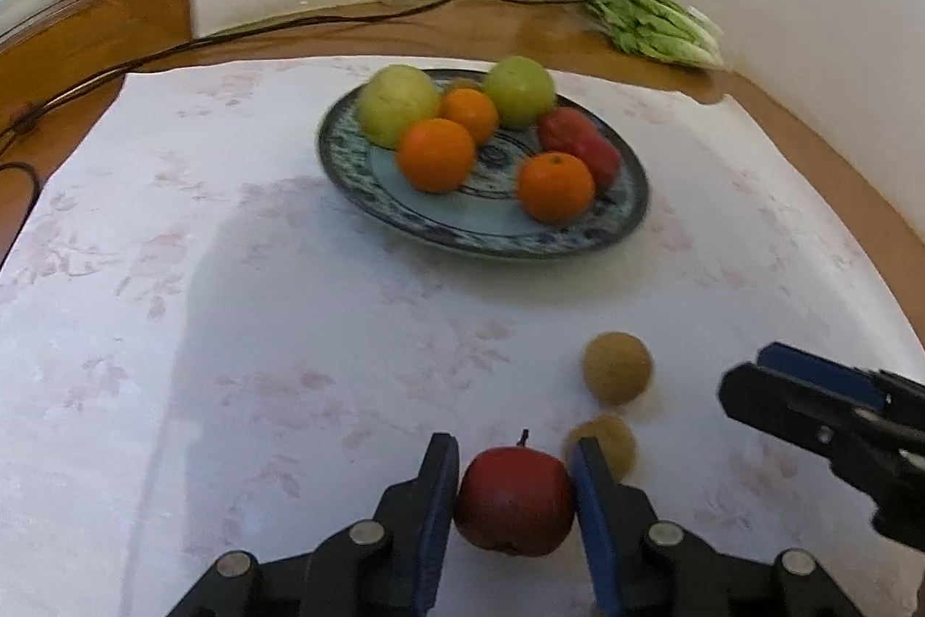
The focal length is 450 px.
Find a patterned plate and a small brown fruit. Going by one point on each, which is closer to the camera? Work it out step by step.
Patterned plate: pixel (482, 217), depth ≈ 19.9 cm
Small brown fruit: pixel (616, 362), depth ≈ 15.1 cm
Comparison: 15.1 < 19.9
Closer to the camera: small brown fruit
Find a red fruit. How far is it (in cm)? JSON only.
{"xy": [514, 501], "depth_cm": 10.0}
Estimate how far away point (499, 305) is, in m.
0.18
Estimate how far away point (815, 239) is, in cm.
28.6
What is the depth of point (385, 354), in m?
0.15
